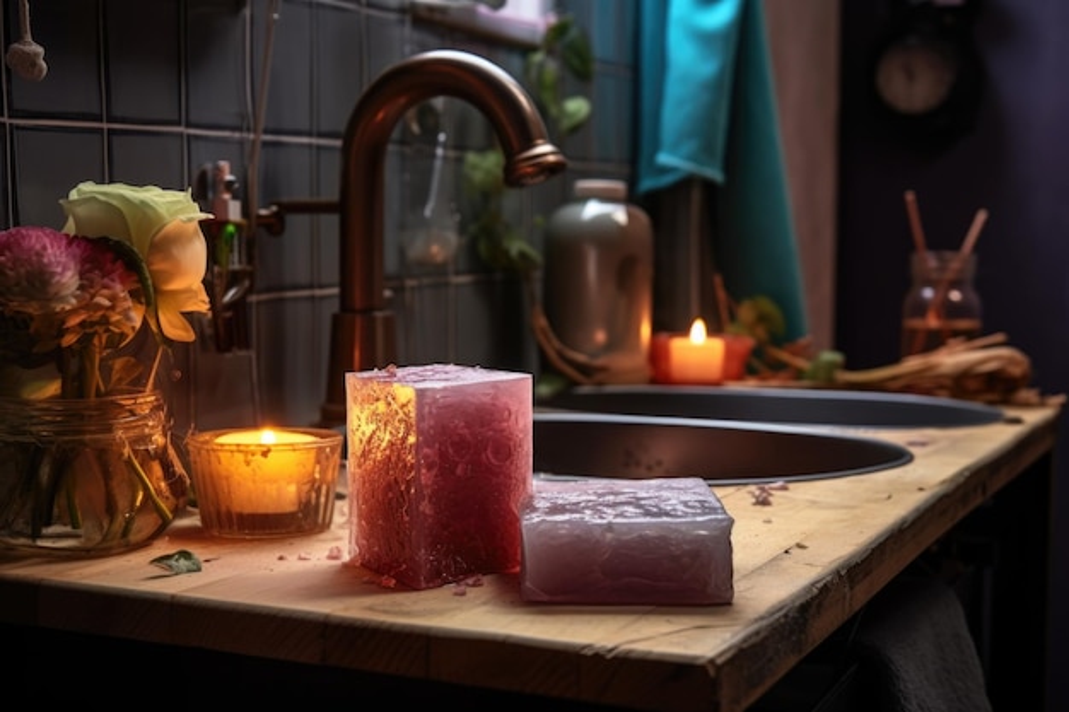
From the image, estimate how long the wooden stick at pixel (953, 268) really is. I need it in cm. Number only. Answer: 13
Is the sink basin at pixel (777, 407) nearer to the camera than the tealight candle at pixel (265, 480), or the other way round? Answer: tealight candle
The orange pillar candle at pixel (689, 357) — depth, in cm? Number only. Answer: 178
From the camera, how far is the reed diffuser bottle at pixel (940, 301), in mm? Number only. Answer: 1910
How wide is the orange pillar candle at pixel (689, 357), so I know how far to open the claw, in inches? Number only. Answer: 2
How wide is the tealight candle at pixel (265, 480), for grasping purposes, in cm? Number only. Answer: 8
